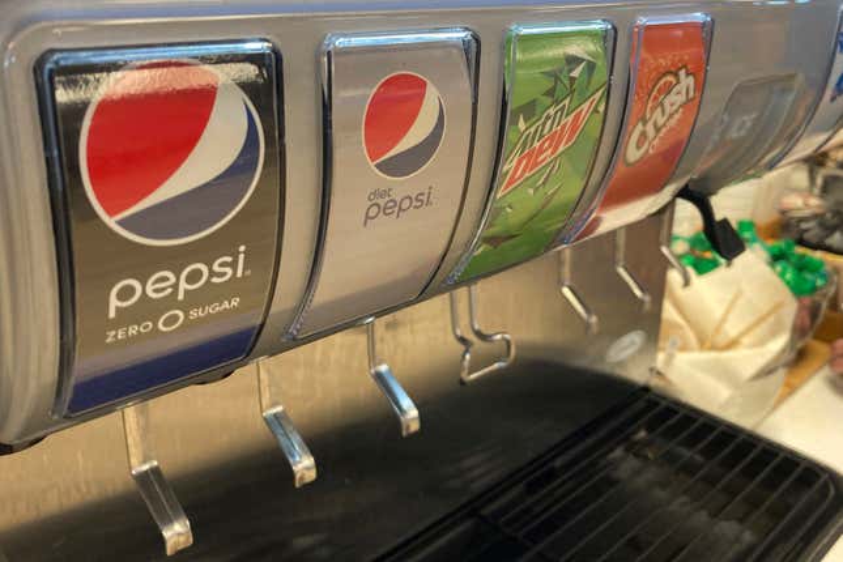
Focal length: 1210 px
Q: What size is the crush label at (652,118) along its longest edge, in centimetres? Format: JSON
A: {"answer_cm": 12.5}
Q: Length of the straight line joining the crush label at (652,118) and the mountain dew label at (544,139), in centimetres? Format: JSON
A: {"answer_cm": 10.2}
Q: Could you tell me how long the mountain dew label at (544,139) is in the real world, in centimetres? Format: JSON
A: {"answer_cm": 13.0}
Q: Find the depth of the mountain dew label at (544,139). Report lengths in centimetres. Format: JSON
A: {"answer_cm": 61.2}
